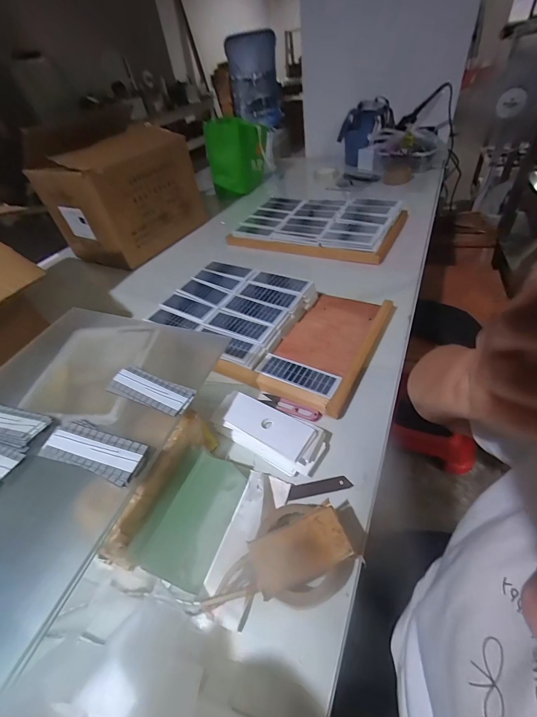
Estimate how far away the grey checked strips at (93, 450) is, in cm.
35.9
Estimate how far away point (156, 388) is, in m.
0.416
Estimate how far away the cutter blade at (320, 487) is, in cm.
40.5
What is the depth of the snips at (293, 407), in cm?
50.0
